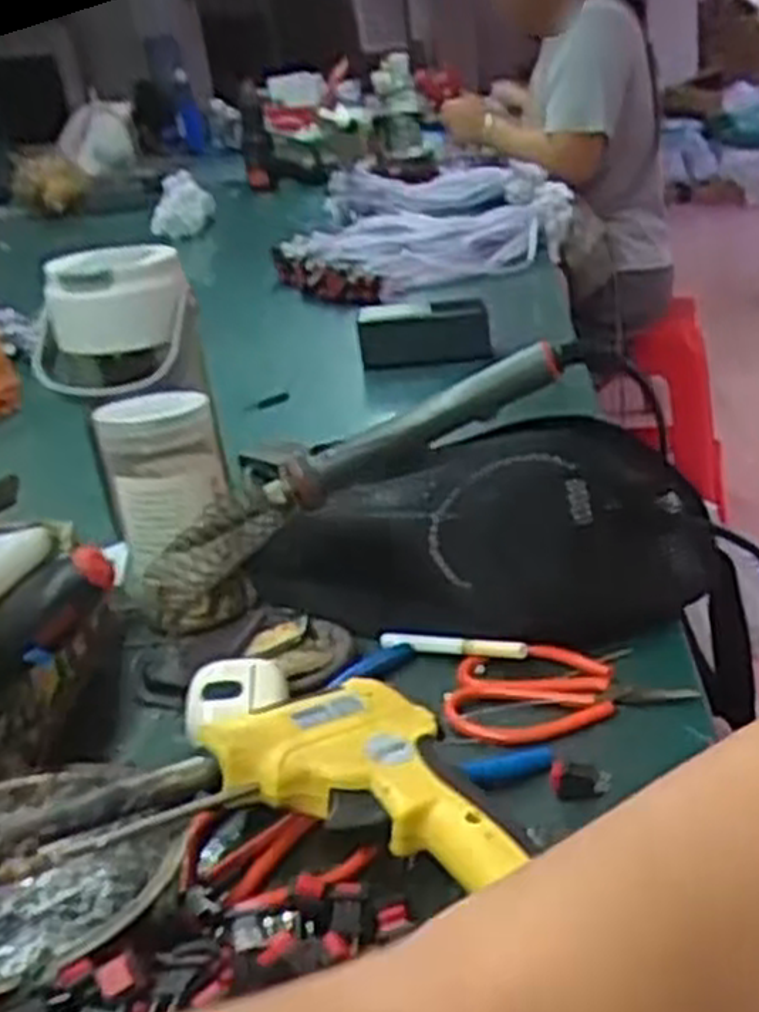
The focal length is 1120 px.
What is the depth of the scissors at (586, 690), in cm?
53.7
